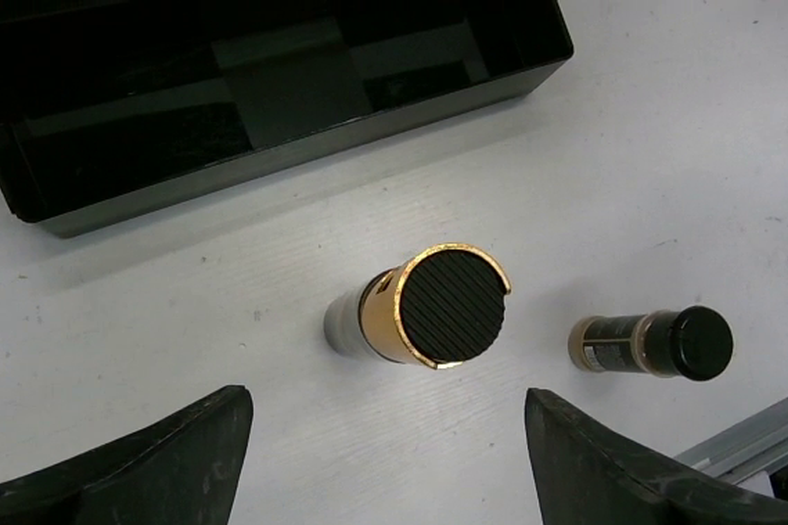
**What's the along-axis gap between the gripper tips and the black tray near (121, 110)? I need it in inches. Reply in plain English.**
The along-axis distance from the fingertips to the black tray near (121, 110) works out to 8.3 inches.

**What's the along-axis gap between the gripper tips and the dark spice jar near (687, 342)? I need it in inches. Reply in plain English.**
The along-axis distance from the fingertips to the dark spice jar near (687, 342) works out to 3.9 inches.

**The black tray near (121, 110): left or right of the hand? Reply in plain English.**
To line up with the black tray near (121, 110), the gripper must shift left.

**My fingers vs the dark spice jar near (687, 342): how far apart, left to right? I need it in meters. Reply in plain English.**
The lateral offset of the dark spice jar near (687, 342) from the gripper fingertips is 0.156 meters right.

